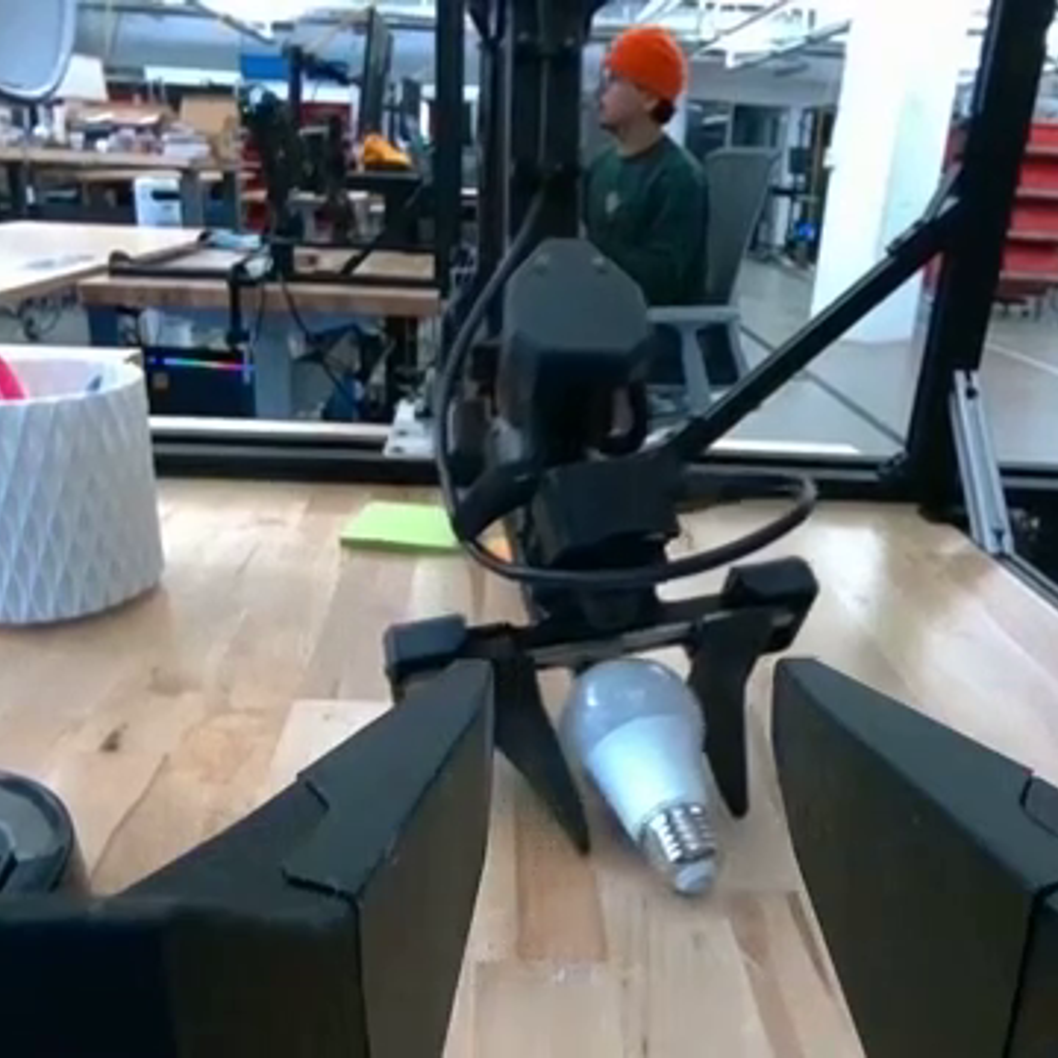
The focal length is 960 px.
Check whether the lightbulb at (633, 715) measures more than 18mm from side to side. yes
Camera distance of the lightbulb at (633, 715) in millimetres? Roughly is fine. Digits only. 354
length the lightbulb at (633, 715) please
(Unit: millimetres) Roughly is fine. Digits only. 78
